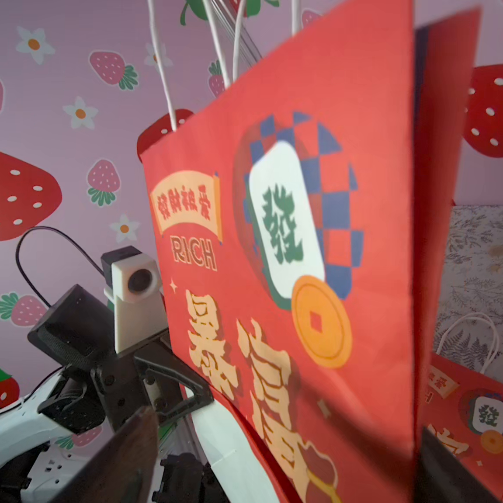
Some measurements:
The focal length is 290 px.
I need the approach-axis distance from the fingertips to the red paper bag seen at column 290, row 237.
[a] 1.6 inches
[b] 0.8 inches
Answer: b
I want to point straight at the red paper bag seen at column 290, row 237. In my camera view, up or down?
[a] up
[b] down
Answer: a
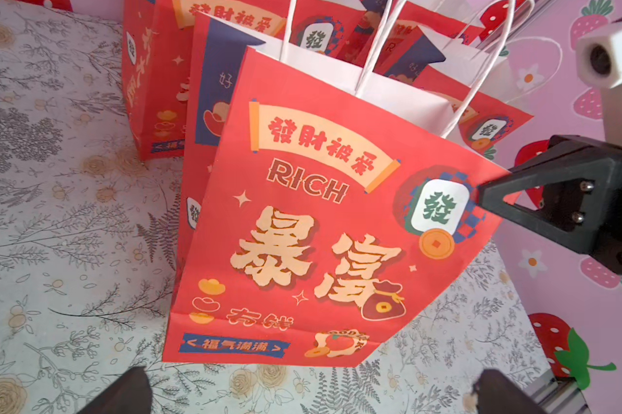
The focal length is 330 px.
I need the approach-axis distance from the fingertips to the bag seen at column 323, row 246.
[a] 5.3 inches
[b] 11.1 inches
Answer: a
